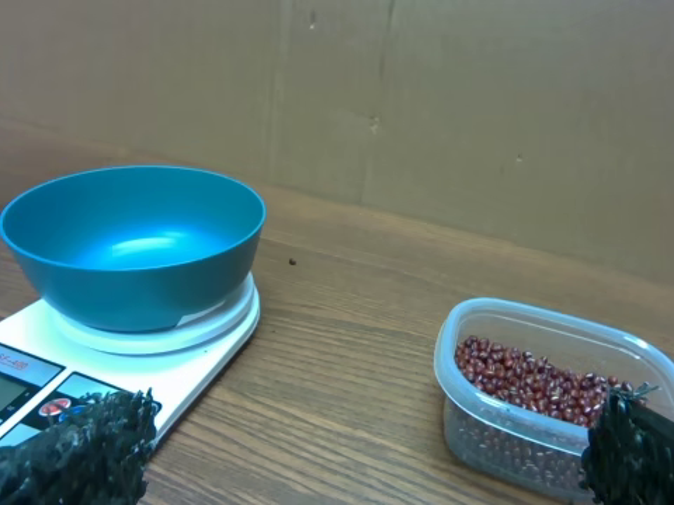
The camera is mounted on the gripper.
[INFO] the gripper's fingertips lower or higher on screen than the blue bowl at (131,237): Lower.
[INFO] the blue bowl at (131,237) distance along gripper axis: 283 mm.
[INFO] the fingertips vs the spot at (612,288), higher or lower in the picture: Lower.
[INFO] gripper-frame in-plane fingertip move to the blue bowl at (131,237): 212 mm to the left, then 79 mm down.
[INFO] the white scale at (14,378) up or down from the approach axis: Down.
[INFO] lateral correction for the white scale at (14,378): Left.
